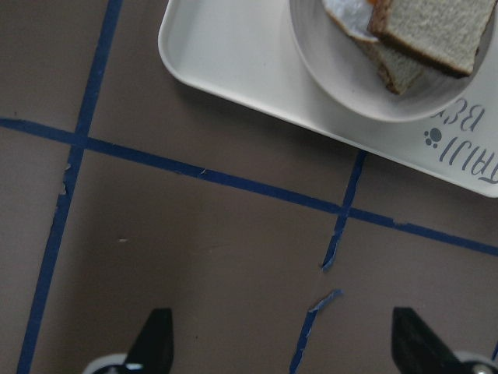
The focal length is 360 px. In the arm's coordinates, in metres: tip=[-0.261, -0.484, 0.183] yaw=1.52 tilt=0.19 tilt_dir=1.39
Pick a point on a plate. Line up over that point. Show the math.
Plate: at (336, 62)
Going straight down, the gripper lands at: (227, 221)
Offset right in the image ~ 0.104 m
Offset up in the image ~ 0.145 m
Image right, in the arm's axes = (cos(yaw), sin(yaw)) = (cos(1.52), sin(1.52)) = (0.051, 0.999)
Image up, in the arm's axes = (-sin(yaw), cos(yaw)) = (-0.999, 0.051)
Move = offset right * image right + offset up * image up = 0.104 * (0.051, 0.999) + 0.145 * (-0.999, 0.051) = (-0.140, 0.111) m
Goal = tip + move = (-0.261, -0.484) + (-0.140, 0.111) = (-0.401, -0.373) m
Distance to move = sqrt((-0.140)**2 + 0.111**2) = 0.179 m
Lined up already (within 0.02 m)? 0.179 >= 0.02, so no
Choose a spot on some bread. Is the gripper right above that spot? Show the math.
Bread: at (438, 33)
Going straight down, the gripper lands at: (227, 221)
Offset right in the image ~ 0.148 m
Offset up in the image ~ 0.152 m
Image right, in the arm's axes = (cos(yaw), sin(yaw)) = (cos(1.52), sin(1.52)) = (0.051, 0.999)
Image up, in the arm's axes = (-sin(yaw), cos(yaw)) = (-0.999, 0.051)
Move = offset right * image right + offset up * image up = 0.148 * (0.051, 0.999) + 0.152 * (-0.999, 0.051) = (-0.144, 0.156) m
Goal = tip + move = (-0.261, -0.484) + (-0.144, 0.156) = (-0.405, -0.328) m
Distance to move = sqrt((-0.144)**2 + 0.156**2) = 0.212 m
Lined up (within 0.02 m)? 0.212 >= 0.02, so no
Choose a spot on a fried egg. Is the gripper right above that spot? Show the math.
Fried egg: at (352, 15)
Going straight down, the gripper lands at: (227, 221)
Offset right in the image ~ 0.113 m
Offset up in the image ~ 0.183 m
Image right, in the arm's axes = (cos(yaw), sin(yaw)) = (cos(1.52), sin(1.52)) = (0.051, 0.999)
Image up, in the arm's axes = (-sin(yaw), cos(yaw)) = (-0.999, 0.051)
Move = offset right * image right + offset up * image up = 0.113 * (0.051, 0.999) + 0.183 * (-0.999, 0.051) = (-0.177, 0.122) m
Goal = tip + move = (-0.261, -0.484) + (-0.177, 0.122) = (-0.438, -0.362) m
Distance to move = sqrt((-0.177)**2 + 0.122**2) = 0.215 m
Lined up (within 0.02 m)? 0.215 >= 0.02, so no
